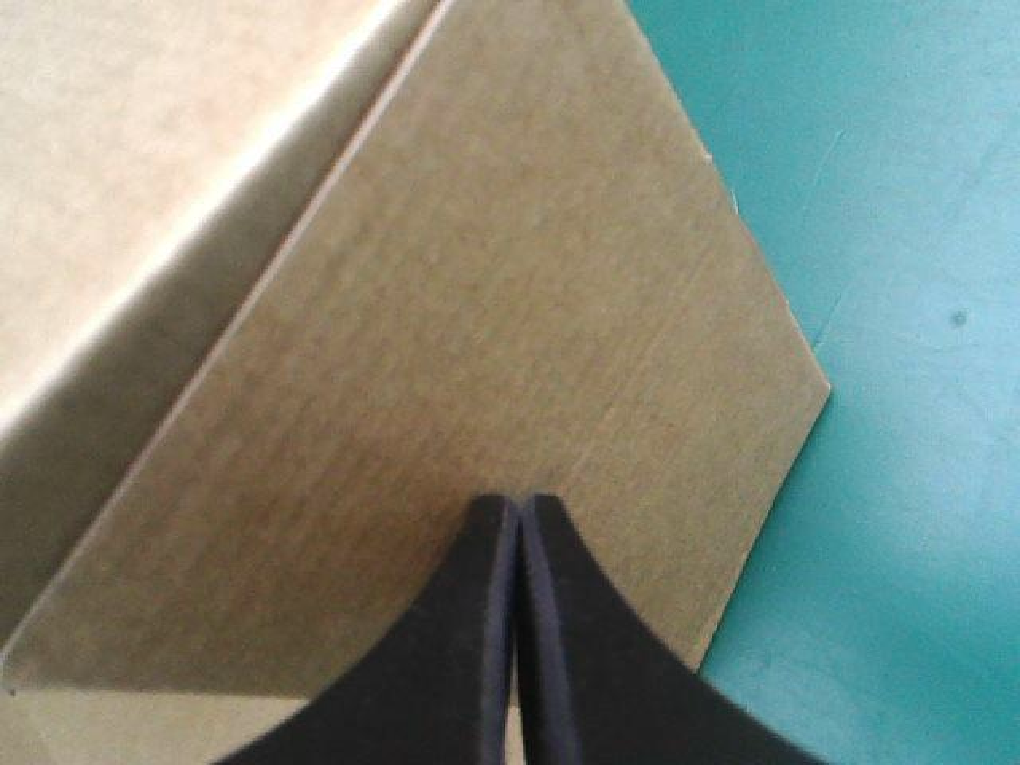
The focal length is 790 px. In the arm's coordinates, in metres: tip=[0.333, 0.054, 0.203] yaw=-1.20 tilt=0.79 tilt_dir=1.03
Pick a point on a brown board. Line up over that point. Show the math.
Brown board: pixel (478, 317)
Going straight down, the gripper lands at: (656, 549)
Error right in the image ~ 0.011 m (as if seen from straight overhead; perspective puts the point's pixel left of the landing spot)
Error up in the image ~ 0.030 m
Image right, in the arm's axes = (cos(yaw), sin(yaw)) = (cos(-1.20), sin(-1.20)) = (0.362, -0.932)
Image up, in the arm's axes = (-sin(yaw), cos(yaw)) = (0.932, 0.362)
Move = error right * image right + error up * image up = 0.011 * (0.362, -0.932) + 0.030 * (0.932, 0.362) = (0.032, 0.001) m
Target = tip + move = (0.333, 0.054) + (0.032, 0.001) = (0.365, 0.055) m
Length of the move = sqrt(0.032**2 + 0.001**2) = 0.032 m
Lined up before the move (within 0.02 m)? 0.032 >= 0.02, so no
